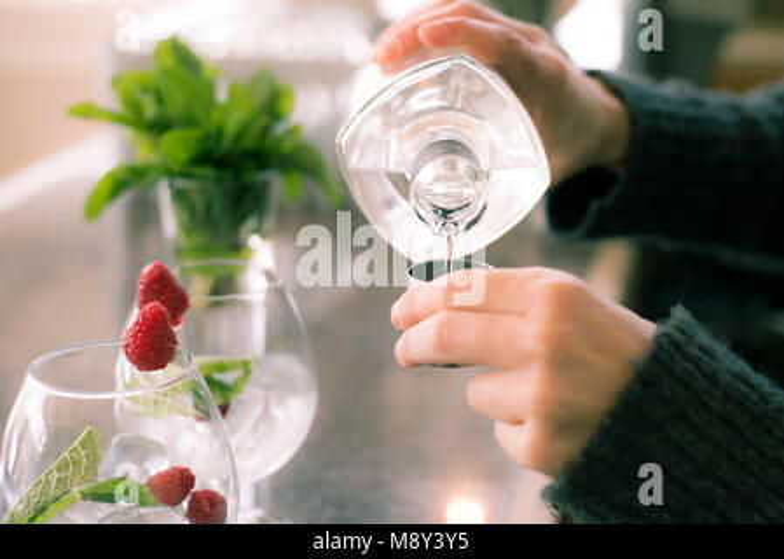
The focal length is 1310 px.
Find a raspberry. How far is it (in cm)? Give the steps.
Pixel: (151, 339)
Edges: (145, 369), (156, 303)
Size in pixels = sqrt((156 - 145)**2 + (369 - 303)**2) = 67 px
Physical size ~ 2.5 cm
Distance = focal length * physical size / size in pixels = 1310 * 2.5 / 67 = 48.9 cm
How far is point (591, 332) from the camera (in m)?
0.516
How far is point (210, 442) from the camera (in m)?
0.494
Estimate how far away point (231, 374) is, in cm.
57.6
